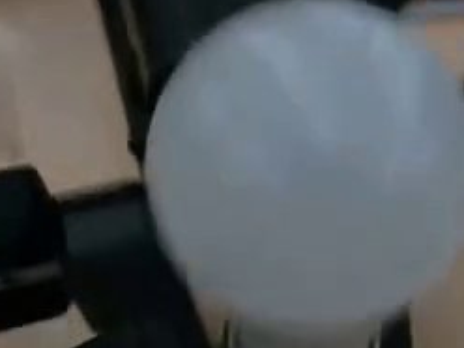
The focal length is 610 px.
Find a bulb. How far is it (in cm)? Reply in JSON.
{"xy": [311, 169], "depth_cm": 8.5}
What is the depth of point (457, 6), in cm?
45.2
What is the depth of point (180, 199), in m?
0.092
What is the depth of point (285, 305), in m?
0.092
